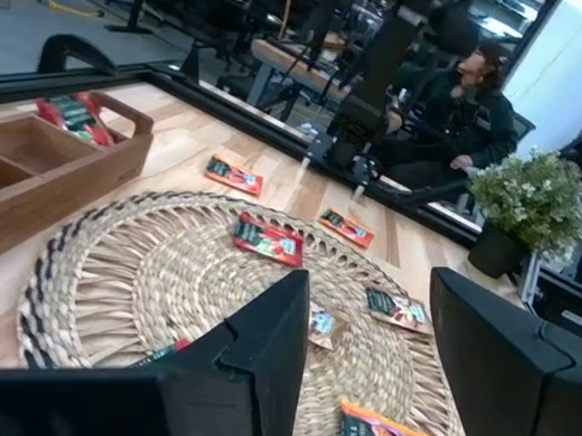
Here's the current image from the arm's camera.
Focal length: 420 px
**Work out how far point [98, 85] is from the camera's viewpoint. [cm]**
About 62 centimeters

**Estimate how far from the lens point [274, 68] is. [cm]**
About 196 centimeters

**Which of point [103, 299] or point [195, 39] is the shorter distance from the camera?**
Point [103, 299]

